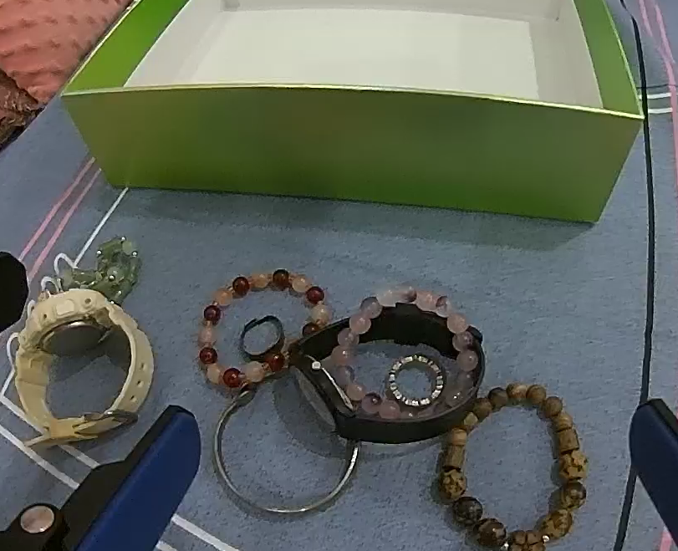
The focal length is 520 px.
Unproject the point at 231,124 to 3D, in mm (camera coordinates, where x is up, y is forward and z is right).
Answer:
(67, 223, -50)

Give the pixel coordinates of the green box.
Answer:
[359,158]

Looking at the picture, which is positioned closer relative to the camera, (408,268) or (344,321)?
(344,321)

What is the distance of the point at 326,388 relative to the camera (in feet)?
0.57

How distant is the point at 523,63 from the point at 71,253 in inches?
11.92

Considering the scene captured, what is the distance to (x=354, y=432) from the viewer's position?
0.589 ft

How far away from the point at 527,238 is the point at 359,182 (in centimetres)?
8.6

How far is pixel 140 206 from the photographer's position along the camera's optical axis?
10.75 inches

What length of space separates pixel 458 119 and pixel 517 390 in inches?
4.40

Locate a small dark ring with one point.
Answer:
(257,337)

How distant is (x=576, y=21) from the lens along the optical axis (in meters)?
0.28

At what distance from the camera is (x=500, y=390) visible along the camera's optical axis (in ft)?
0.63

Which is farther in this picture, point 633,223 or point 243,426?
point 633,223

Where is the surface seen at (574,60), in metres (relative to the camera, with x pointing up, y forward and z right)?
(0.138, 0.282, 0.146)

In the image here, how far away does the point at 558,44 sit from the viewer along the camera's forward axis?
1.024 feet

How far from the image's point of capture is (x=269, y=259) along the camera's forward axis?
0.24 meters

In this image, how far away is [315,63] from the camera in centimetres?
32.4

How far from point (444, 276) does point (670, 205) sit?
136mm

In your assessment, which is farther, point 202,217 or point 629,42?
point 629,42

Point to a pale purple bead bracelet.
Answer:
(416, 346)
